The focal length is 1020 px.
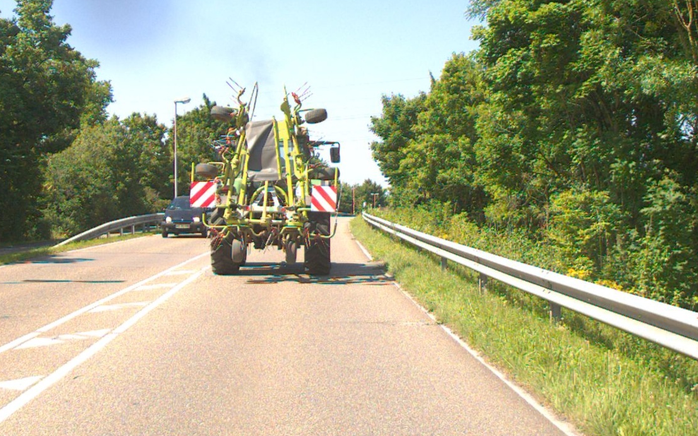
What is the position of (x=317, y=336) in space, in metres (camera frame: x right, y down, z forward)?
(-0.34, 1.21, 10.97)

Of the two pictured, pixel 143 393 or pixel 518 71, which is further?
pixel 518 71

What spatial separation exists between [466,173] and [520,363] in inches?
1539

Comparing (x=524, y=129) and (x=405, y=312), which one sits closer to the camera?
(x=405, y=312)

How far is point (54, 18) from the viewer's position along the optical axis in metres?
39.1

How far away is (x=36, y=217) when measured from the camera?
4542cm

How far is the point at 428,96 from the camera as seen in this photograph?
56245 mm

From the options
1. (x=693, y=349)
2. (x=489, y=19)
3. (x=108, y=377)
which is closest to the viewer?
(x=693, y=349)

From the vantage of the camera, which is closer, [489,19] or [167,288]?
[167,288]

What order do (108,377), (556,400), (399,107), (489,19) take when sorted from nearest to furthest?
1. (556,400)
2. (108,377)
3. (489,19)
4. (399,107)

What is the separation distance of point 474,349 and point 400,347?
2.39ft

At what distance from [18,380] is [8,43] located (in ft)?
103

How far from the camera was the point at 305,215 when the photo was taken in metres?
17.4

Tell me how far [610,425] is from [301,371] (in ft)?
10.1

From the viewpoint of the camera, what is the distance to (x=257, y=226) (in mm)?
19621

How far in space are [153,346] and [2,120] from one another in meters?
29.9

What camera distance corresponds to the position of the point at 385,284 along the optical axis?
690 inches

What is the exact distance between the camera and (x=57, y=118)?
38.6 m

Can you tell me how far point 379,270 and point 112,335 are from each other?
10.3 m

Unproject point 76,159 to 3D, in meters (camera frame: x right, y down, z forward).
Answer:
(-14.71, -3.01, 54.30)

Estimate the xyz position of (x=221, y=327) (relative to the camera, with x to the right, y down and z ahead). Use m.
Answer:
(-1.45, 1.19, 11.61)

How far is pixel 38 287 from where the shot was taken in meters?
16.2

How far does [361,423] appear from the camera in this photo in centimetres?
685
